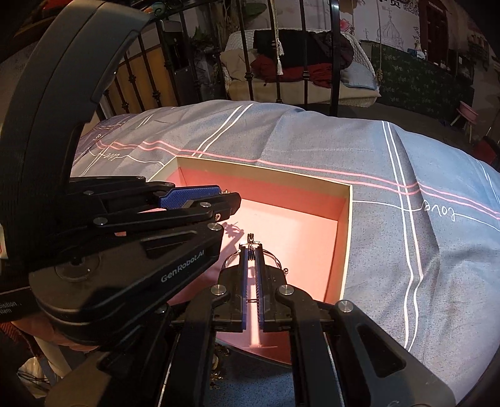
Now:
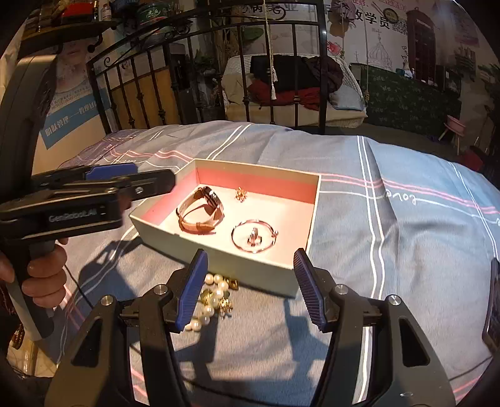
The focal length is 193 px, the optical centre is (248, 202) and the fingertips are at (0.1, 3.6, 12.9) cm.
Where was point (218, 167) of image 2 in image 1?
[206, 168]
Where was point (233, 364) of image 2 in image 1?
out of view
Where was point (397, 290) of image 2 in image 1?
[425, 343]
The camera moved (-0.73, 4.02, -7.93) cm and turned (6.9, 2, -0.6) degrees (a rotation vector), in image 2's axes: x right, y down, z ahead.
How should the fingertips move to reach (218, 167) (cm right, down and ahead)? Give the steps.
In image 1: (206, 168)
Lens distortion: small
Corrected for the turn = (206, 168) rotated by (-6.9, -2, 0.6) degrees = (200, 191)
Shift in y = 191 − 167 = 24 px
Pixels from centre = 191 − 202 = -11 px
Depth = (focal length × move down − pixels from centre × move ahead) ÷ shift = (193 × 4.02 − (-11) × (-7.93)) ÷ 24 = (775.86 − 87.23) ÷ 24 = 688.63 ÷ 24 = 28.7 cm
Right of the camera = (x − centre x) × depth ÷ focal length = (218 − 248) × 28.7 ÷ 193 = -4.5 cm
Down from the camera = (y − centre y) × depth ÷ focal length = (167 − 202) × 28.7 ÷ 193 = -5.2 cm
Offset = (right, down, depth) − fingertips = (-4.5, -5.2, 28.7) − (0.1, 3.6, 12.9) = (-4.6, -8.8, 15.8) cm
Between the fingers? no
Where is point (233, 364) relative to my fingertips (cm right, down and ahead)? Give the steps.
In image 1: out of view, so can't triangulate
Depth by eye ≈ 11.1 cm
Right of the camera ≈ -1.2 cm
Down from the camera ≈ 12.7 cm
Offset = (right, down, depth) − fingertips = (-1.2, 12.7, 11.1) − (0.1, 3.6, 12.9) = (-1.3, 9.1, -1.8) cm
Between the fingers? no
